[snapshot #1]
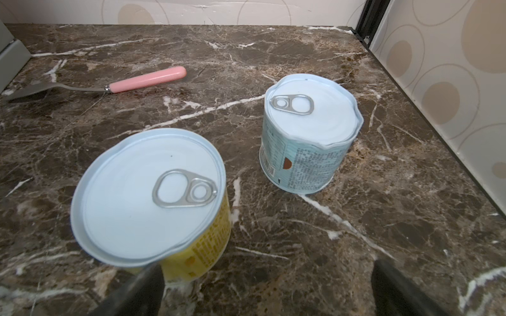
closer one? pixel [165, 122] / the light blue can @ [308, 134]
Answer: the light blue can @ [308, 134]
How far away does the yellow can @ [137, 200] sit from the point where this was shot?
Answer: 11.5 centimeters
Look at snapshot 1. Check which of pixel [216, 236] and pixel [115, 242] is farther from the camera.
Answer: pixel [216, 236]
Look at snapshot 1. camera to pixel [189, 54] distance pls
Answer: 30.1 centimeters
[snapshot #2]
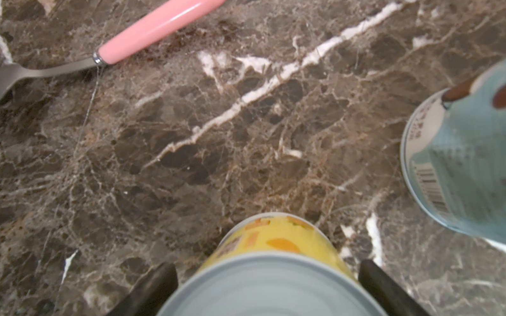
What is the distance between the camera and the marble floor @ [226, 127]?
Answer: 12.6 centimeters
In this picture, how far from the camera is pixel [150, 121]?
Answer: 13.2 centimeters
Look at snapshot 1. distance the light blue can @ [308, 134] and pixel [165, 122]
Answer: 15.6 centimeters
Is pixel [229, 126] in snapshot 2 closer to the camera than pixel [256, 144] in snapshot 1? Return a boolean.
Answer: true
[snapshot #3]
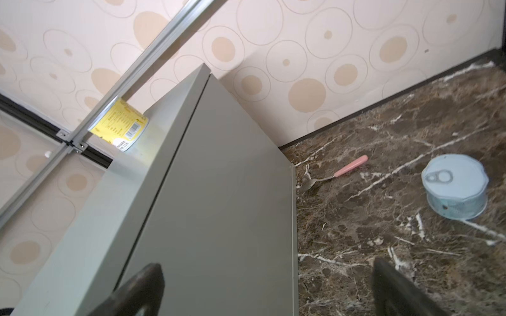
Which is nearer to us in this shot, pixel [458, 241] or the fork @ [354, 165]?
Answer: pixel [458, 241]
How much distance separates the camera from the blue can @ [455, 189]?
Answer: 29.0 centimeters
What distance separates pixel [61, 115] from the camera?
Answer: 75.0 centimeters
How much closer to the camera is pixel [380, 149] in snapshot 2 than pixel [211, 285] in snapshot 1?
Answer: 3.2 centimeters
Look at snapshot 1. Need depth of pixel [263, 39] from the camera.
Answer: 33.4 centimeters
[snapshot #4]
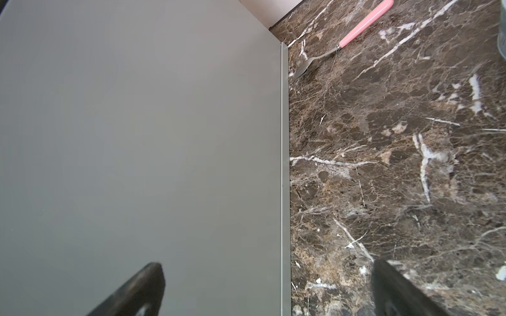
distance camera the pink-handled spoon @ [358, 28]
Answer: 30.2 centimeters
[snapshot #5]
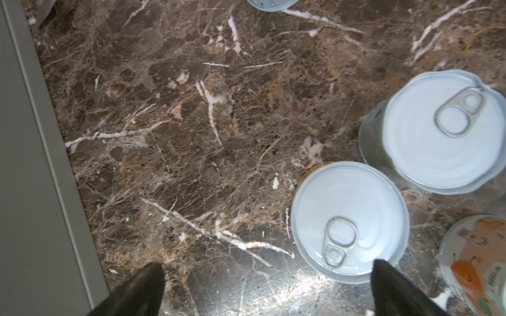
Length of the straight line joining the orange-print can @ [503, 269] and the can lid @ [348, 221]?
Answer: 9.6 centimeters
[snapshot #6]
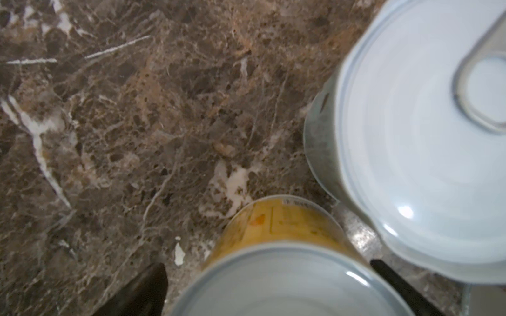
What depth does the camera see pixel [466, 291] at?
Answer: 10.6 centimeters
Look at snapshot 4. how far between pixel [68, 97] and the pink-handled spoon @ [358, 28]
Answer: 35.4 centimeters
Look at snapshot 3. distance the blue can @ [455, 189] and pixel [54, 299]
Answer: 49.3 centimeters
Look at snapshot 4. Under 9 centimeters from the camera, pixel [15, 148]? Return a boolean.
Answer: false
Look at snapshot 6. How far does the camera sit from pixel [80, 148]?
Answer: 12.8 centimeters
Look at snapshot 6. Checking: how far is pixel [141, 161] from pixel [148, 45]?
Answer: 6.1 centimeters
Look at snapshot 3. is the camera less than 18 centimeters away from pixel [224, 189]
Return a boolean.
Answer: false
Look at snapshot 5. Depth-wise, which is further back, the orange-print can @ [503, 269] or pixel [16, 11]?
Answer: pixel [16, 11]
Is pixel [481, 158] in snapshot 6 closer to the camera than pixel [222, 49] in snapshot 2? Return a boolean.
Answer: true
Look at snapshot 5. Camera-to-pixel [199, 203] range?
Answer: 23.0 centimeters
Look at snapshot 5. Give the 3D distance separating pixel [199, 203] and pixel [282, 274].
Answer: 10.6 centimeters
